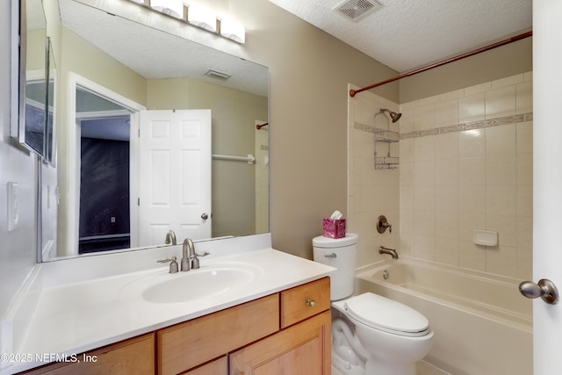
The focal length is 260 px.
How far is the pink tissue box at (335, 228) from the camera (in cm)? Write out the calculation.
Opposite edges: (322, 228), (346, 228)
Physical span ≈ 15.6 cm
Apparent span = 346 - 322 = 24 px
Depth = focal length * physical span / apparent span = 260 * 15.6 / 24 = 169.0 cm
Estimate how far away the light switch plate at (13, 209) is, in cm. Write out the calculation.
Opposite edges: (12, 181), (12, 230)
Physical span ≈ 11.6 cm
Apparent span = 230 - 181 = 49 px
Depth = focal length * physical span / apparent span = 260 * 11.6 / 49 = 61.6 cm
